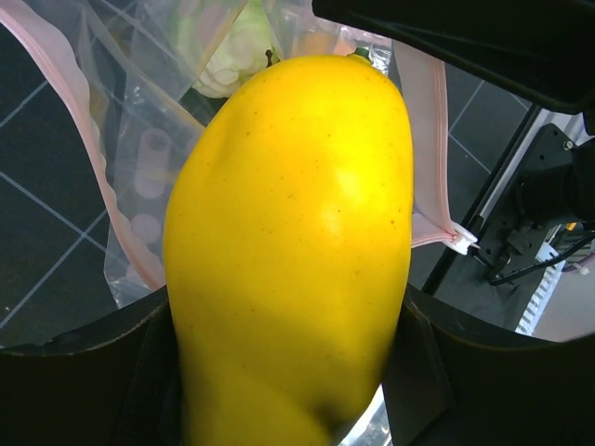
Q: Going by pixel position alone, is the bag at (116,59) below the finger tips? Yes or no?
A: No
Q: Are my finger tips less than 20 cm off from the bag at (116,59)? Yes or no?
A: No
